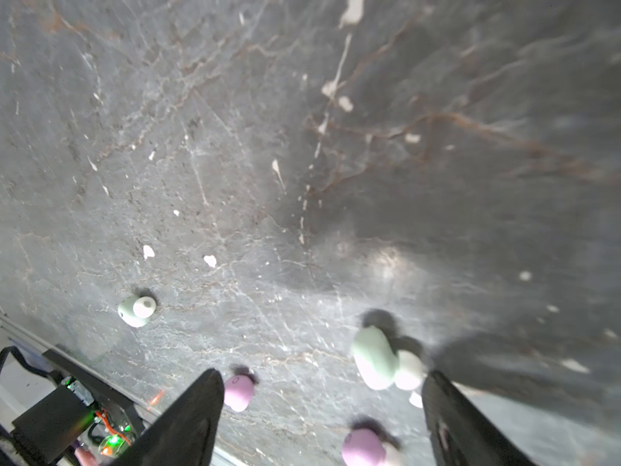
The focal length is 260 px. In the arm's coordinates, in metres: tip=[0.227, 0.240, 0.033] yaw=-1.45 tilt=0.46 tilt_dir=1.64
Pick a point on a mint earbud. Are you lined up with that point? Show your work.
Mint earbud: pixel (373, 358)
Going straight down, the gripper lands at: (345, 336)
Error right in the image ≈ 0.015 m
Error up in the image ≈ 0.005 m (as if seen from straight overhead; perspective puts the point's pixel below the landing spot)
Image right, in the arm's axes = (cos(yaw), sin(yaw)) = (cos(-1.45), sin(-1.45)) = (0.121, -0.993)
Image up, in the arm's axes = (-sin(yaw), cos(yaw)) = (0.993, 0.121)
Move = error right × image right + error up × image up = 0.015 × (0.121, -0.993) + 0.005 × (0.993, 0.121) = (0.007, -0.014) m
Goal = tip + move = (0.227, 0.240) + (0.007, -0.014) = (0.234, 0.226) m
Length of the move = √(0.007² + (-0.014)²) = 0.016 m
Lined up (within 0.02 m)? 0.016 < 0.02, so yes
